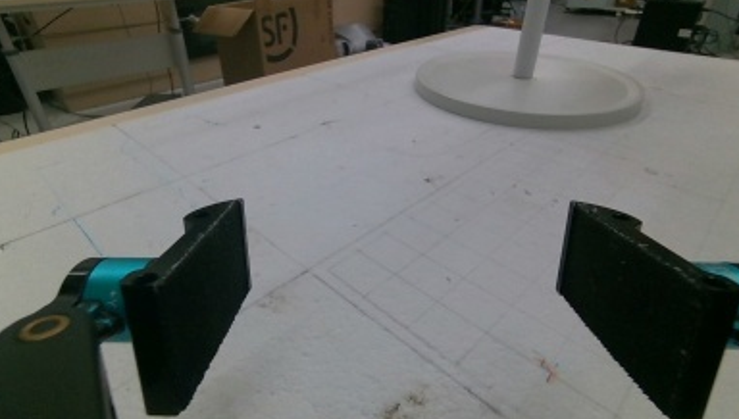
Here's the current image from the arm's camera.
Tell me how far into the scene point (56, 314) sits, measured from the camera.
about 0.063 metres
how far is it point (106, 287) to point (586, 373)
about 0.153 metres
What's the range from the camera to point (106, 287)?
about 0.076 metres
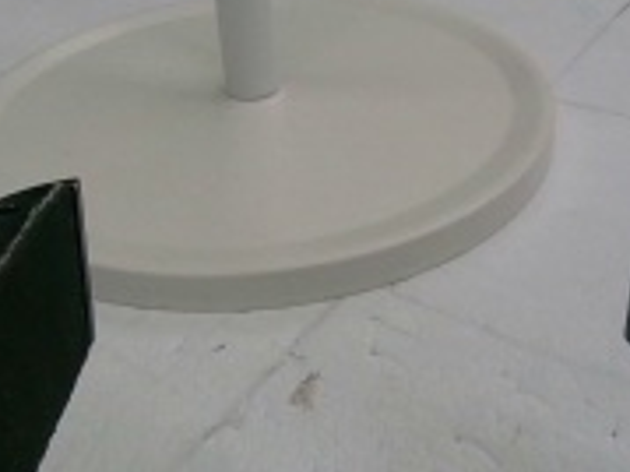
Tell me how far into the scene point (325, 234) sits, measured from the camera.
about 0.197 metres
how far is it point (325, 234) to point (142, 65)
about 0.138 metres
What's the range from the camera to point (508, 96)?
about 0.254 metres
